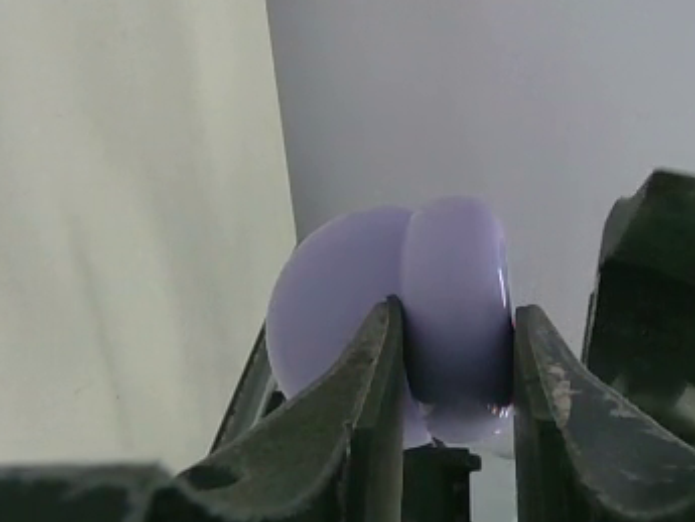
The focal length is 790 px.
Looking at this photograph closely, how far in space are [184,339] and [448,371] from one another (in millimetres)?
345

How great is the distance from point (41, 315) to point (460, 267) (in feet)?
0.73

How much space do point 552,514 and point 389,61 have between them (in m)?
0.65

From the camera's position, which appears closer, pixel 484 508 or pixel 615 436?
pixel 615 436

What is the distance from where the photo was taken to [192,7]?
0.48 meters

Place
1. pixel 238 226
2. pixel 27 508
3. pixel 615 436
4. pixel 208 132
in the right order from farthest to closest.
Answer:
1. pixel 238 226
2. pixel 208 132
3. pixel 615 436
4. pixel 27 508

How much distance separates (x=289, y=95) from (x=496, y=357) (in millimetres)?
626

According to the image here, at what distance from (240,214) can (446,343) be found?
44.9 centimetres

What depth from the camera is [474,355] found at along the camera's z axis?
0.447 feet

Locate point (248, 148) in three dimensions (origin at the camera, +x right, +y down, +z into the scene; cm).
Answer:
(-7.1, -8.3, 59.2)

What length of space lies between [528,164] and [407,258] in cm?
61.7

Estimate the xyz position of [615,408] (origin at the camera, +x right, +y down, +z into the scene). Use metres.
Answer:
(0.032, 0.018, 0.091)

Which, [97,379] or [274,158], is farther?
[274,158]

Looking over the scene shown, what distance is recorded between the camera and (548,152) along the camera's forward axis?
2.371 ft

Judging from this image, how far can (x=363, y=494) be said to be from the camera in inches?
3.50

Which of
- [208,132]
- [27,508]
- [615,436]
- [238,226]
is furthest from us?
[238,226]

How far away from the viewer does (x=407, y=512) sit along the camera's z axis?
0.52 meters

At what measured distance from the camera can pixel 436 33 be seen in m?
0.69

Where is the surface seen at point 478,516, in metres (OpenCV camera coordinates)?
(0.087, 0.170, 0.524)

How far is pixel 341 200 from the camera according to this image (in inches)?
30.62

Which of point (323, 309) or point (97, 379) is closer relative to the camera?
point (323, 309)

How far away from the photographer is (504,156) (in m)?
0.73

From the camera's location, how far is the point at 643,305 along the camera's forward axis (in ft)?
0.80
